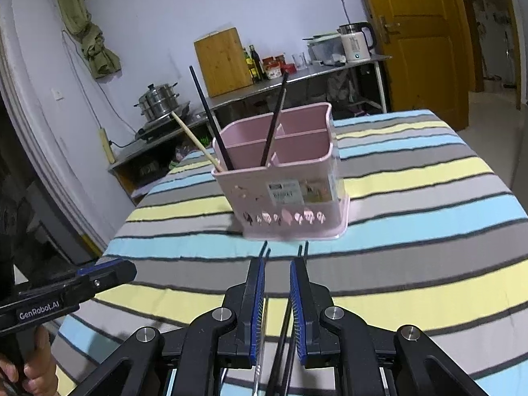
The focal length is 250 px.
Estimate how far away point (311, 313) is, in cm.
7.8
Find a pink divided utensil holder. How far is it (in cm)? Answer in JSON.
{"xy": [295, 197], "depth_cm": 27.6}
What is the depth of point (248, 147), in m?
0.303
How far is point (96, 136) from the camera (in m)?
1.211
